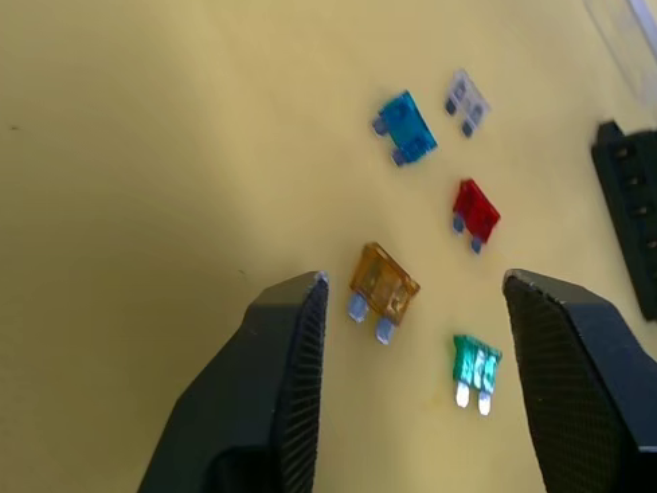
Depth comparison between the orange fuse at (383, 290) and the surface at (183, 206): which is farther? The orange fuse at (383, 290)
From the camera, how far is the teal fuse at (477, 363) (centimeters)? 14.6 centimeters
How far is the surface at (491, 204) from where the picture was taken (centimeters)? 16.9 centimeters
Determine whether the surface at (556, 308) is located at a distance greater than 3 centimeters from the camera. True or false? True
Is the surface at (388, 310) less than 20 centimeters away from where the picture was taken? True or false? True
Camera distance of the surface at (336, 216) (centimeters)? 13.0 centimeters
